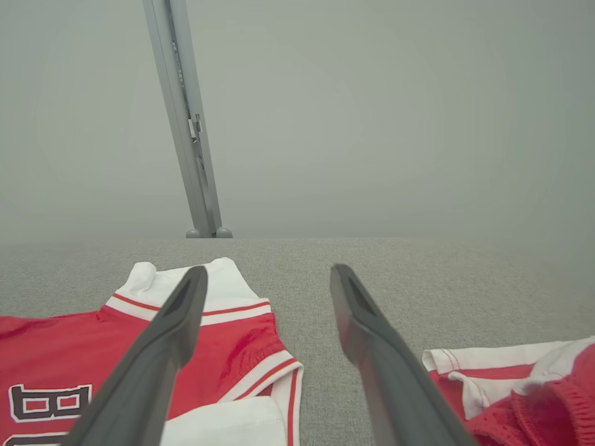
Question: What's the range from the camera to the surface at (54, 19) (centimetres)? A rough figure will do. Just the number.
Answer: 55

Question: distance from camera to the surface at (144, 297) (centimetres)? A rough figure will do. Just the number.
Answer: 28

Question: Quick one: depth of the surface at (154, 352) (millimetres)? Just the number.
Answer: 66

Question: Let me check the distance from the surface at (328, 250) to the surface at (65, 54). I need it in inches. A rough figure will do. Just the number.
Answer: 25

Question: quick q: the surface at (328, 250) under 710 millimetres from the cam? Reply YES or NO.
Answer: YES

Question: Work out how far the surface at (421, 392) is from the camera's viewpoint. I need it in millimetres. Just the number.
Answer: 62

